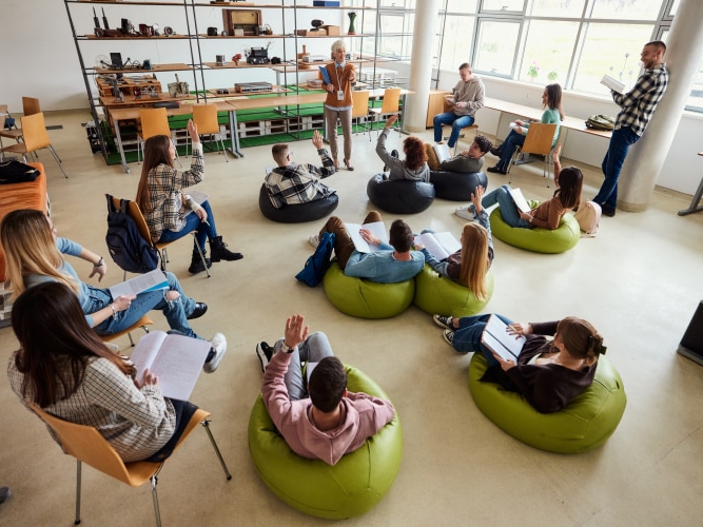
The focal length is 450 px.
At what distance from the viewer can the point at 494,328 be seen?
2.78m

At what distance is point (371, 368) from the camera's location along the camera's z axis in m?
3.03

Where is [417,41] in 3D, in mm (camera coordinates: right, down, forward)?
(1146, -3837, 7764)

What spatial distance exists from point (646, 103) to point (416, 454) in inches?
180

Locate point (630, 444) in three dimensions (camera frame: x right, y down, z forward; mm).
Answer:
(1606, 1040, 2584)

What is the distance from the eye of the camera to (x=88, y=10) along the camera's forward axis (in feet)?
27.3

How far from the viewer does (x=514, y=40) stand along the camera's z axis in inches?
307

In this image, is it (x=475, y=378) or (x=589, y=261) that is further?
(x=589, y=261)

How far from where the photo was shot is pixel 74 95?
29.1 ft

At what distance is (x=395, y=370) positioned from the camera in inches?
119

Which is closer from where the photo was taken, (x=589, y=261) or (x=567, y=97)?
(x=589, y=261)

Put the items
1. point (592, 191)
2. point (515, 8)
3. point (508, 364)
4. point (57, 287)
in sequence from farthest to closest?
point (515, 8) → point (592, 191) → point (508, 364) → point (57, 287)

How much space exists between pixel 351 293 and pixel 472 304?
2.98 feet

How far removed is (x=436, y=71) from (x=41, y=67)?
24.8 feet

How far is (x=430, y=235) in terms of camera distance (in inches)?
146

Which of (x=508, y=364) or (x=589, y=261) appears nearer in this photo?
(x=508, y=364)

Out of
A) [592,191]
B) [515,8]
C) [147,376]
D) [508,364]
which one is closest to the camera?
[147,376]

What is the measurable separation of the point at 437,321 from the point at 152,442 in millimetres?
2169

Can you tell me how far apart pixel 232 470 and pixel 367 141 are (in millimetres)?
6498

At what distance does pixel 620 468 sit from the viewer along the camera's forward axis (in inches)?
96.2

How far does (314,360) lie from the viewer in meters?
2.59

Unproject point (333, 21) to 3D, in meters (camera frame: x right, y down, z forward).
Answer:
(-0.44, -5.83, 10.81)

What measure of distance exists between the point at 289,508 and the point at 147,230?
2.10 m
